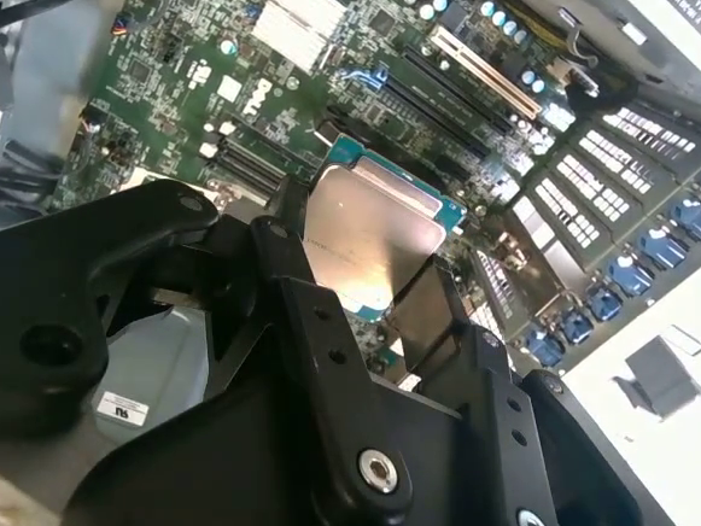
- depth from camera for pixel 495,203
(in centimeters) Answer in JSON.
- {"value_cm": 35.9}
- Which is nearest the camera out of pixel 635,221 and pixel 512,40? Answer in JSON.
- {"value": "pixel 635,221"}
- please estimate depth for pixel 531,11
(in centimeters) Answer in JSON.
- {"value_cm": 27.9}
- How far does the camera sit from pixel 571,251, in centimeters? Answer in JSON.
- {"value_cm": 27.9}
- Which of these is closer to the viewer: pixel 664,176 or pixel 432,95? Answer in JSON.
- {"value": "pixel 664,176"}
